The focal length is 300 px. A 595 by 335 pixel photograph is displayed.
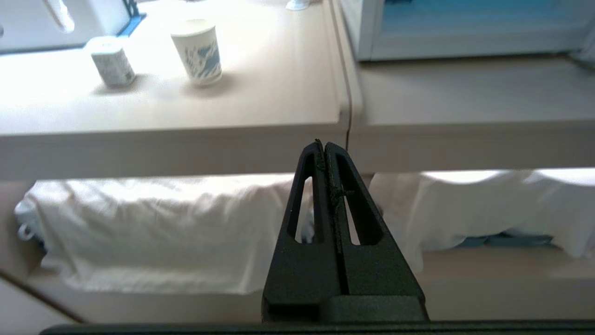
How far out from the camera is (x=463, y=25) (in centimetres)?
47.6

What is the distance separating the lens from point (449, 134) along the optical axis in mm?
406

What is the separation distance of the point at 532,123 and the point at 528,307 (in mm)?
751

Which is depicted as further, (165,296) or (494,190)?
(165,296)

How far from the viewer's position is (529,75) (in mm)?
462

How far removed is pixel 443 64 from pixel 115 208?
78.5 centimetres

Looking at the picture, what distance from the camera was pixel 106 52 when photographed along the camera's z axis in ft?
1.51

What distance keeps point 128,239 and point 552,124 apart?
2.934ft

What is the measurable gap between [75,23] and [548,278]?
121.5 centimetres

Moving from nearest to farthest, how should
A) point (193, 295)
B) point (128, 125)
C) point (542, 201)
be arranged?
point (128, 125)
point (542, 201)
point (193, 295)

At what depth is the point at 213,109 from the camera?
43.6cm

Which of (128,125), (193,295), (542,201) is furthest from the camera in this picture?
(193,295)

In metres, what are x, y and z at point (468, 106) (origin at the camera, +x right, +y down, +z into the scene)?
(0.235, -0.085, 0.415)

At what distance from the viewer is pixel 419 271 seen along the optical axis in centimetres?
75.5

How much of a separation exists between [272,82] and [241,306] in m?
0.66

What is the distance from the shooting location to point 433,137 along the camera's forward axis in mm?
409

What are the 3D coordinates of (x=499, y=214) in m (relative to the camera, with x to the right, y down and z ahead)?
(0.469, 0.108, 0.702)

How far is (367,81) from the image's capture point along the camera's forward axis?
0.47 metres

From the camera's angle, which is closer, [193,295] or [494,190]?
[494,190]

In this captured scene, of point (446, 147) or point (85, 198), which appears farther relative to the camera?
point (85, 198)

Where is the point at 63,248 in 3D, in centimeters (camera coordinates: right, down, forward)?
(-61.6, 21.0, 79.0)

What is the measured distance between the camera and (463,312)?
0.90 m

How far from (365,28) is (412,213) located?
0.45 metres
